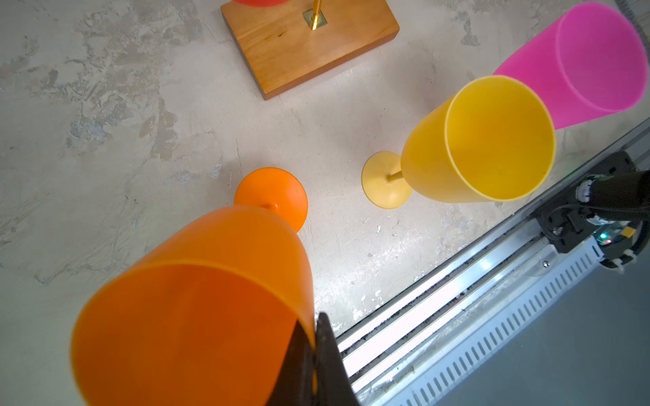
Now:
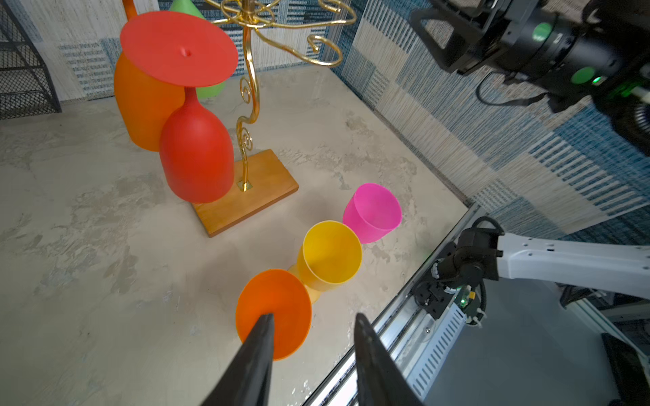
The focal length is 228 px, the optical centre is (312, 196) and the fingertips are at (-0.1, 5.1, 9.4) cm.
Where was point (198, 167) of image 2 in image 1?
out of view
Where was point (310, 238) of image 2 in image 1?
[462, 106]
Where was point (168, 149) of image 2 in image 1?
out of view
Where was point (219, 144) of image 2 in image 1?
out of view
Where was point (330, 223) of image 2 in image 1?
[503, 82]
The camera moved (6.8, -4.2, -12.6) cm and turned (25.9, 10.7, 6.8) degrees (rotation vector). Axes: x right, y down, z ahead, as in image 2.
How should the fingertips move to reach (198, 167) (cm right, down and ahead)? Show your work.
In image 1: out of view, so can't triangulate
Depth by eye ≈ 24.2 cm
Right of the camera ≈ -12.0 cm
Down from the camera ≈ -2.8 cm
Offset = (right, down, depth) - fingertips = (-12.0, -2.8, 24.2) - (-0.1, 5.1, 9.4) = (-11.9, -7.9, 14.8) cm
Between the fingers? no
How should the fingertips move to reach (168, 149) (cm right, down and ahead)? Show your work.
In image 1: out of view, so can't triangulate
Depth by eye ≈ 23.1 cm
Right of the camera ≈ -14.6 cm
Down from the camera ≈ -4.5 cm
Offset = (right, down, depth) - fingertips = (-14.6, -4.5, 23.1) - (-0.1, 5.1, 9.4) = (-14.5, -9.6, 13.7) cm
Between the fingers? no
